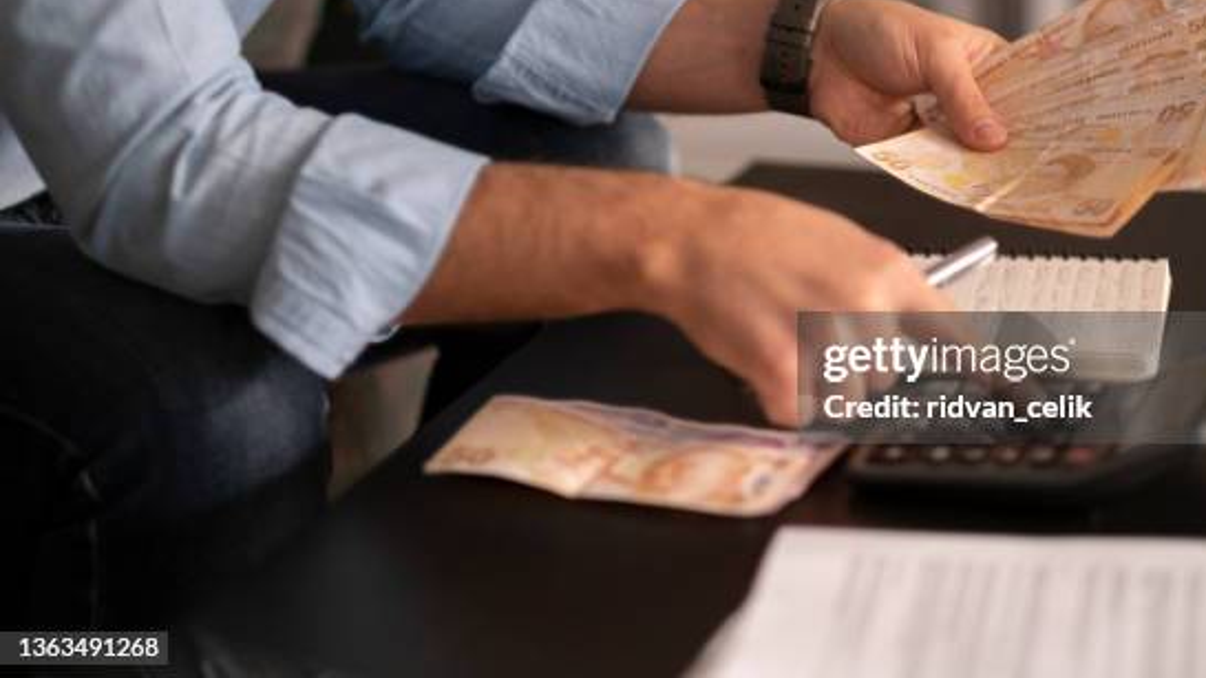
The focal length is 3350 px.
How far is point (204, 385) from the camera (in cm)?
127.6
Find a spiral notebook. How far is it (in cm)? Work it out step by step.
Position in the image: (1076, 297)
Opposite edges: (915, 257), (1162, 330)
Span in the image = √((1162 - 915)² + (330 - 257)²) = 258 px
True span ≈ 10.7 cm
Distance from the camera = focal length × true span / span in the image = 3350 × 10.7 / 258 = 138.9 cm
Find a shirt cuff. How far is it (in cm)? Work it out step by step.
Position in the image: (358, 239)
Opposite edges: (288, 352), (422, 138)
Span in the image = √((422 - 288)² + (352 - 138)²) = 252 px
True span ≈ 9.4 cm
Distance from the camera = focal length × true span / span in the image = 3350 × 9.4 / 252 = 125.0 cm
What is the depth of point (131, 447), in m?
1.261
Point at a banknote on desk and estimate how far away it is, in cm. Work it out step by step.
Position in the image: (637, 458)
Opposite edges: (451, 440), (818, 471)
Span in the image = √((818 - 451)² + (471 - 440)²) = 368 px
True span ≈ 13.8 cm
Distance from the camera = focal length × true span / span in the image = 3350 × 13.8 / 368 = 125.6 cm
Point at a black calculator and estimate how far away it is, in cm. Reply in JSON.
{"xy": [1063, 447], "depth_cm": 121.1}
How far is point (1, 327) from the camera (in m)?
1.292
